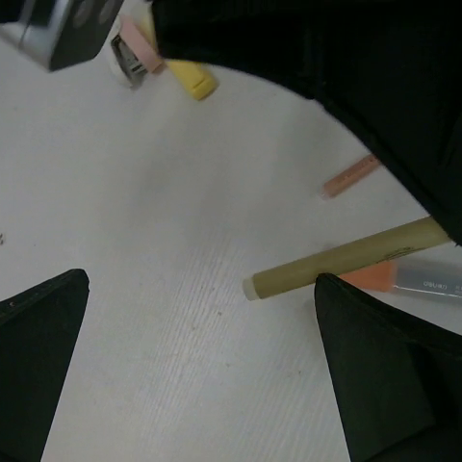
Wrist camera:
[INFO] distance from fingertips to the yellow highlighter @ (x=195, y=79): 22.1 cm
